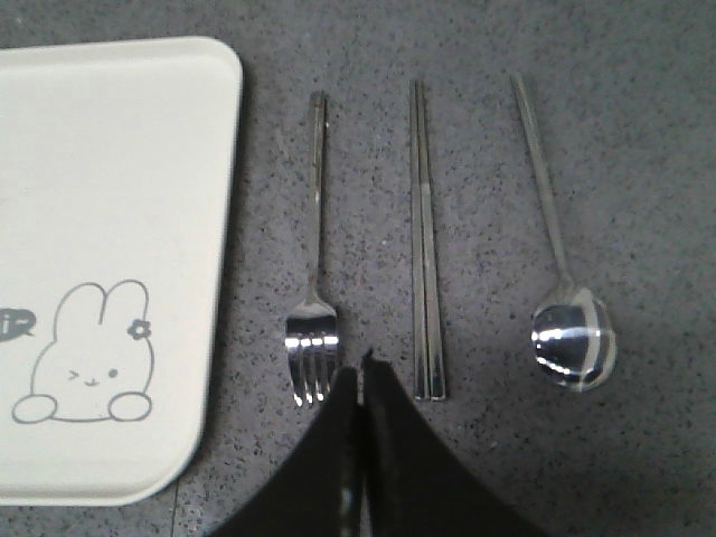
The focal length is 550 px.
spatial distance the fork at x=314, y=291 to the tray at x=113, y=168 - 0.143 meters
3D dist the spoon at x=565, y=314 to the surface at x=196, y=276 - 0.183 meters
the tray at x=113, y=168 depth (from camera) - 0.318 meters
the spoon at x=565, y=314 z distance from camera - 0.260 meters
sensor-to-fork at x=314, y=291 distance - 0.275 meters
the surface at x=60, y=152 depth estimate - 0.325 meters
